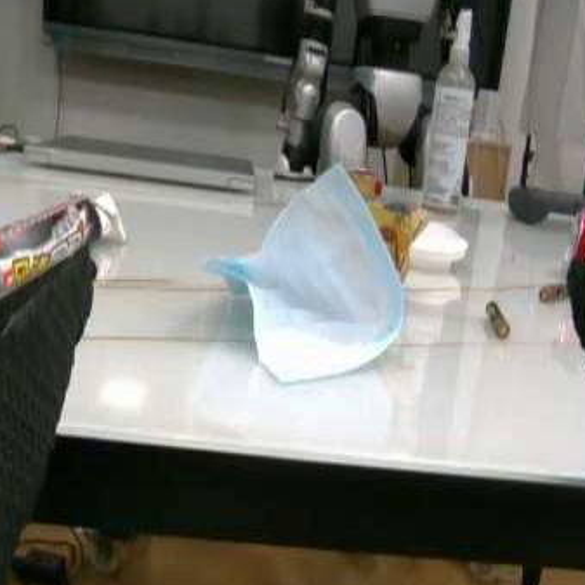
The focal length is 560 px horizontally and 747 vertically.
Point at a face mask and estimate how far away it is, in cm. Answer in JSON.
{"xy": [323, 289], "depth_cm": 36.0}
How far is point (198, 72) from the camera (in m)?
2.559
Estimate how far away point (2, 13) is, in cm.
246.5
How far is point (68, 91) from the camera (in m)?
2.540
